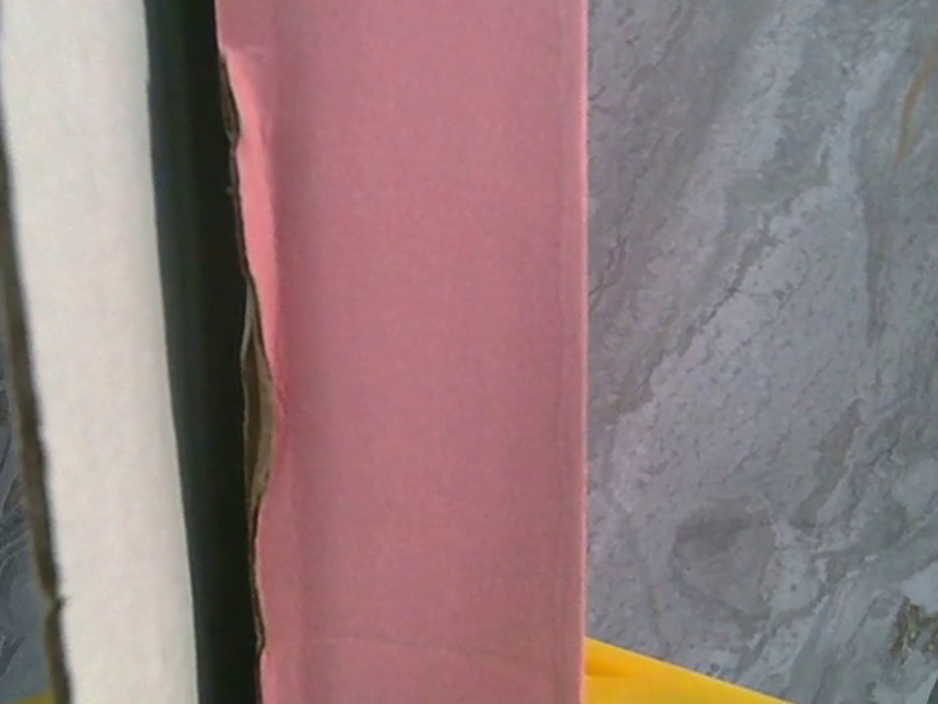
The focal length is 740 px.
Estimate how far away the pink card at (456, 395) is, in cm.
5.7
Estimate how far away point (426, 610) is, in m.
0.059
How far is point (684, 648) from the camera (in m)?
0.206
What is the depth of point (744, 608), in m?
0.205
